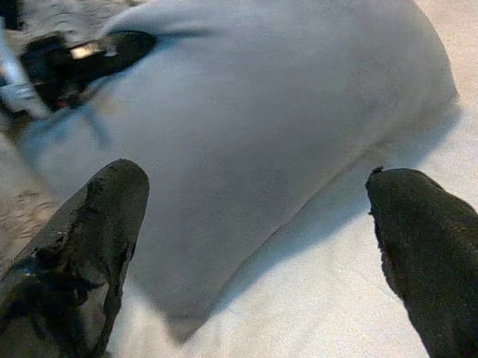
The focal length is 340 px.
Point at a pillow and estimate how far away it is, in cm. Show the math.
Location: (292, 57)
Edge pixels: (147, 3), (316, 190)
Span in the image = √((316 - 147)² + (190 - 3)²) = 252 px
Physical span ≈ 21.4 cm
Depth = focal length · physical span / span in the image = 340 · 21.4 / 252 = 28.9 cm
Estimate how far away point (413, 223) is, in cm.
7.9
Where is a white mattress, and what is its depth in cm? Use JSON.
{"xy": [311, 296], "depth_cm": 27.9}
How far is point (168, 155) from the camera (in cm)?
28.1
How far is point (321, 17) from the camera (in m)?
0.286
